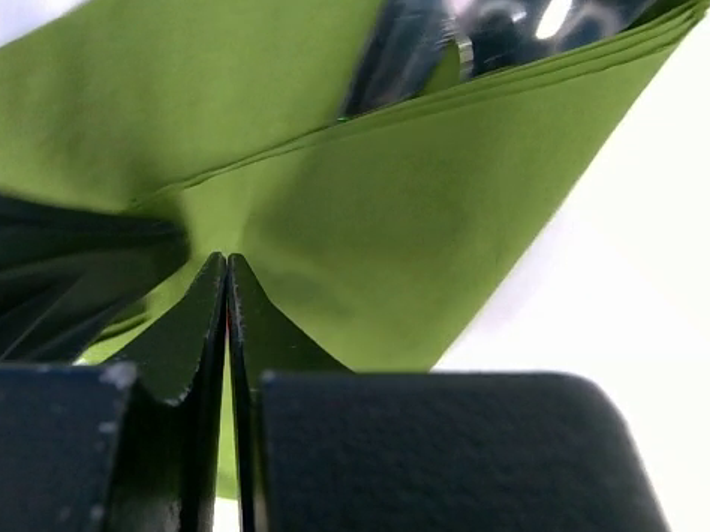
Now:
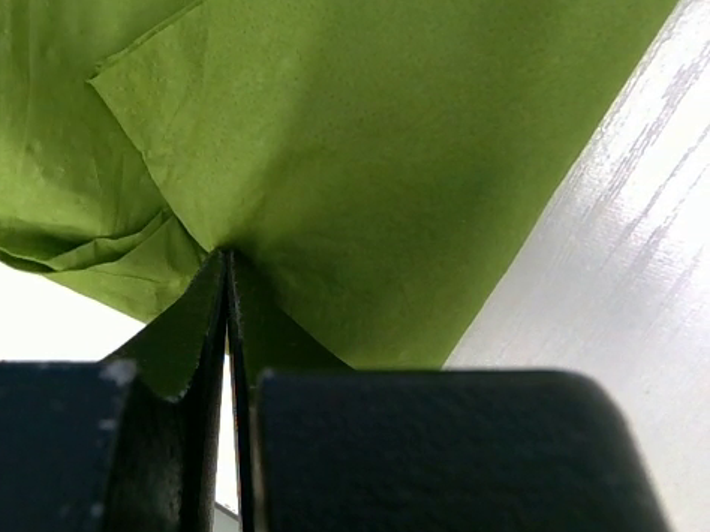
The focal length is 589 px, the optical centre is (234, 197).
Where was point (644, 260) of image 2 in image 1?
hidden
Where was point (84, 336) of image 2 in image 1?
hidden
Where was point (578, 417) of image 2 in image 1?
on the gripper
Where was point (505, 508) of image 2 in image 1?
on the gripper
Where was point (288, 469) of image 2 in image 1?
on the gripper
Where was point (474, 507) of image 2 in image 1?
on the gripper
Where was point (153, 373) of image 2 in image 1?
on the gripper
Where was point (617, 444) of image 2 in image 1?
on the gripper
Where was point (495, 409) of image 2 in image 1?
on the gripper
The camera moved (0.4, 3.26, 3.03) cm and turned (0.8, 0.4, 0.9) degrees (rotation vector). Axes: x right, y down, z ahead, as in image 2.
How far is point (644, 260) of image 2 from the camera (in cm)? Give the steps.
Match in image 1: hidden, so can't triangulate
Estimated depth ~ 11.0 cm
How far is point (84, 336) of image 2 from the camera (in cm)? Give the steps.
Match in image 1: hidden, so can't triangulate
Estimated depth ~ 18.7 cm
